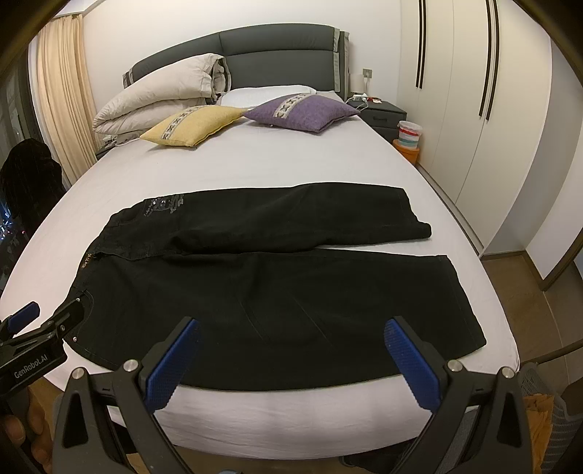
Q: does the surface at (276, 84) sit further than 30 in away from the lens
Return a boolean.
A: True
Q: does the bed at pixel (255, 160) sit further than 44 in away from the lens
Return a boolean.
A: False
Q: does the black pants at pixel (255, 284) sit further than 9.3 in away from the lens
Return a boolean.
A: True
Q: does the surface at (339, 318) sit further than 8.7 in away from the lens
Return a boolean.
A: True
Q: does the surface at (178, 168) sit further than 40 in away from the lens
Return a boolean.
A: False
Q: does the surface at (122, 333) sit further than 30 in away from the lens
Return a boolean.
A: False
